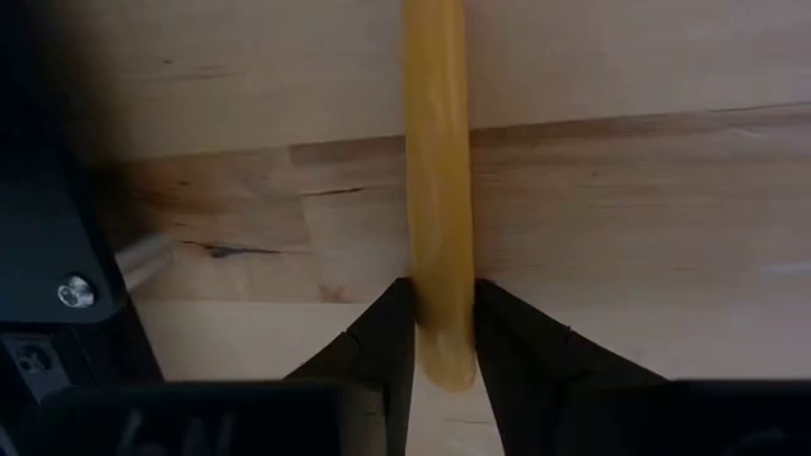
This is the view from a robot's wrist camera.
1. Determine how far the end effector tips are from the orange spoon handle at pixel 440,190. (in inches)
approx 1.4 in
